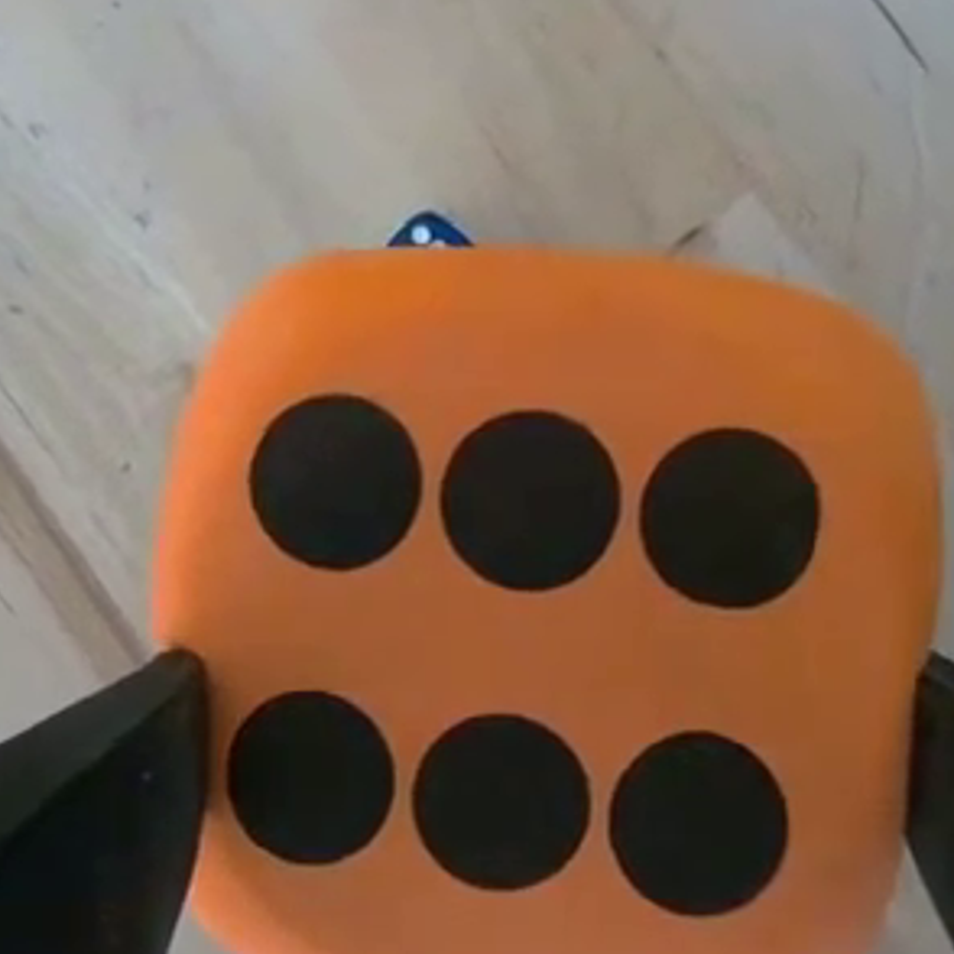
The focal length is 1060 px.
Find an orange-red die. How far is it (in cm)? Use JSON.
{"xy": [550, 562], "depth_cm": 9.9}
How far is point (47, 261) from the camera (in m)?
0.188
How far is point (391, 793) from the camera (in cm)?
10.0
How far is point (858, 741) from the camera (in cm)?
9.6
